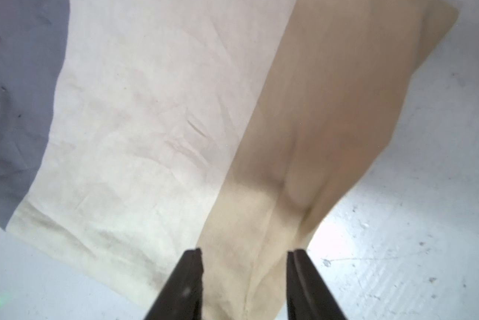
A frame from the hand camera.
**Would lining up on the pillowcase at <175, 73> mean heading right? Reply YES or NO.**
NO

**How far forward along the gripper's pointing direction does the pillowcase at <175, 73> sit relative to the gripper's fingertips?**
77 mm ahead.

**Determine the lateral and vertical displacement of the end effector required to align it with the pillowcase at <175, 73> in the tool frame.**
You'd move 46 mm to the left and 47 mm up.

